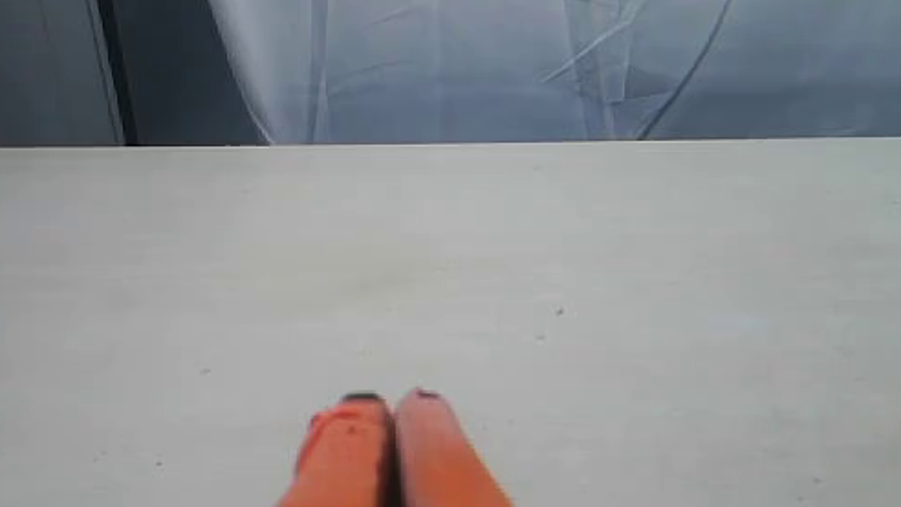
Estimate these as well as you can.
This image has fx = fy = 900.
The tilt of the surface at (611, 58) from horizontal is 89°.
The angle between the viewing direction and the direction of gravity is 59°.
